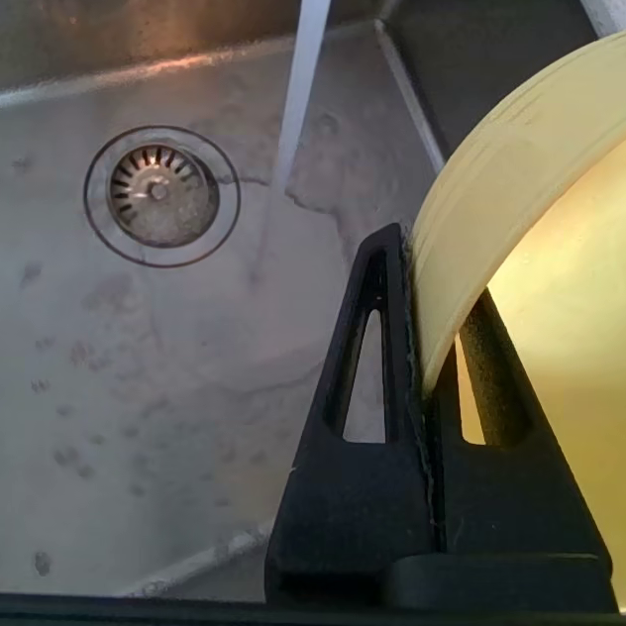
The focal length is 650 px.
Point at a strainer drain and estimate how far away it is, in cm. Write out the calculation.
Location: (163, 188)
Edges: (85, 197), (239, 197)
Apparent size = 239 − 85 = 154 px
Actual size ≈ 11.9 cm
Distance from the camera = focal length × actual size / apparent size = 650 × 11.9 / 154 = 50.2 cm
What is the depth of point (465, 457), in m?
0.083
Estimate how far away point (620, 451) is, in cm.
15.5
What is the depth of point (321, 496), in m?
0.079
